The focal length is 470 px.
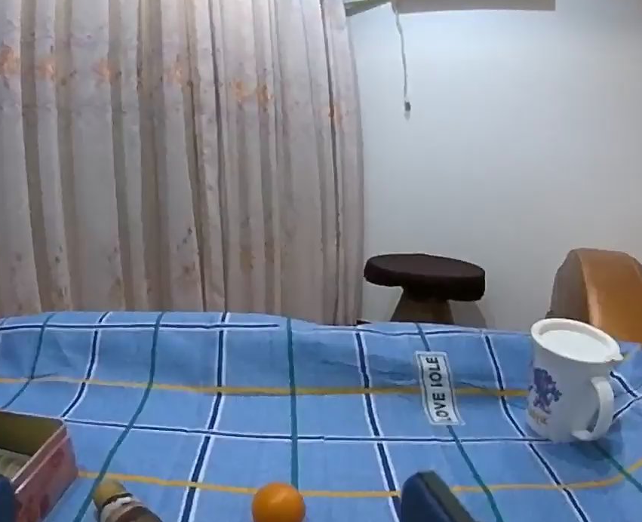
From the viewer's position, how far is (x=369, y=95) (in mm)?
2664

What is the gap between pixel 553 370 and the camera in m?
0.385

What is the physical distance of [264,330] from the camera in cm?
50.3

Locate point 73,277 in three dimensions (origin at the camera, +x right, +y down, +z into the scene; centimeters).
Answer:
(-75.0, 3.4, 127.0)

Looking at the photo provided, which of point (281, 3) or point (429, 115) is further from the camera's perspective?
point (429, 115)

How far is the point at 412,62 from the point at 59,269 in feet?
7.323

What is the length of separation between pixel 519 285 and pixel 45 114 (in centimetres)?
239.4

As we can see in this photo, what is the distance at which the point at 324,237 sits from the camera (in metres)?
2.443

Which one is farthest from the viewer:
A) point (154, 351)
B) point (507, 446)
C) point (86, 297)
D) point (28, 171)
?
point (86, 297)

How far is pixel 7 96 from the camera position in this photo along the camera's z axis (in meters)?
0.953

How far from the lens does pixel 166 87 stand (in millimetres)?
1419

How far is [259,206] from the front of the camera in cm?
194.9

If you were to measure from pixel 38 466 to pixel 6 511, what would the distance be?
0.731 ft

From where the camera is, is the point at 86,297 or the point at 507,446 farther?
the point at 86,297

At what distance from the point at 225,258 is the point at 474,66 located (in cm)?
180.1

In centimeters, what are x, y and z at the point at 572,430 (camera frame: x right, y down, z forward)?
(25.7, 14.6, 38.5)

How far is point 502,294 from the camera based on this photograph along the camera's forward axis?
8.283 ft

